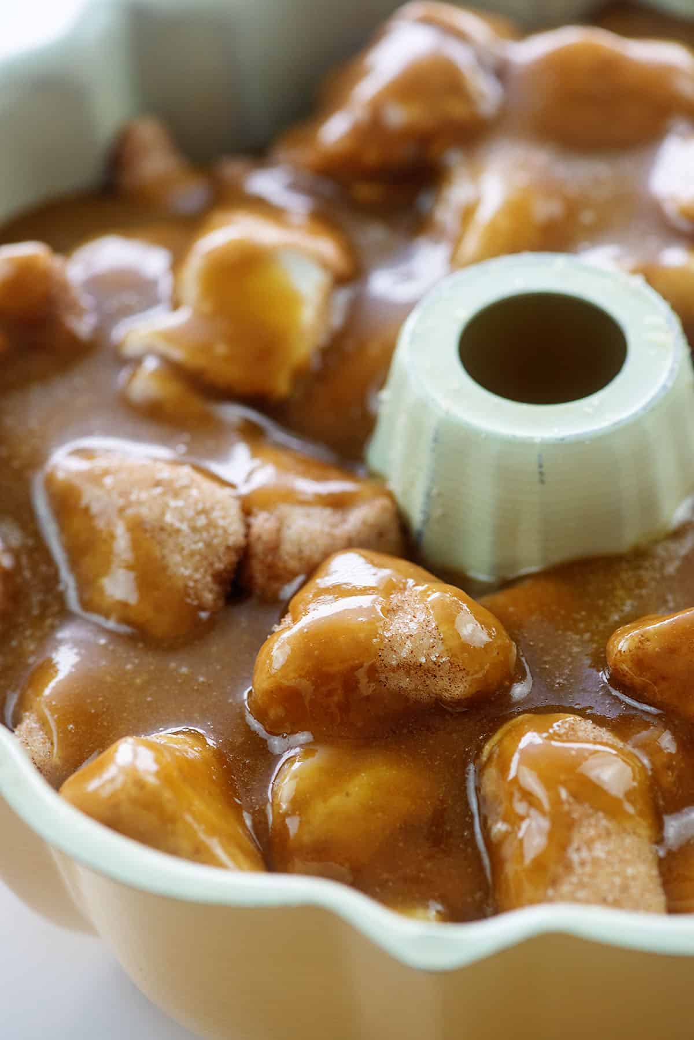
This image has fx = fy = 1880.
<question>I wonder if the point at (632, 242) is further away from the camera than the biscuit dough piece at (376, 651).</question>
<answer>Yes</answer>
<question>Which sits in front relative to the camera, the point at (686, 100) or the point at (449, 565)?</question>
<answer>point at (449, 565)</answer>
<question>How far does the camera sit from the point at (258, 576) (cm)?</question>
<answer>34.4</answer>
<question>Estimate the distance that separates the biscuit dough piece at (376, 651) and the point at (449, 565). I need it in cm.</question>
<answer>5.1</answer>
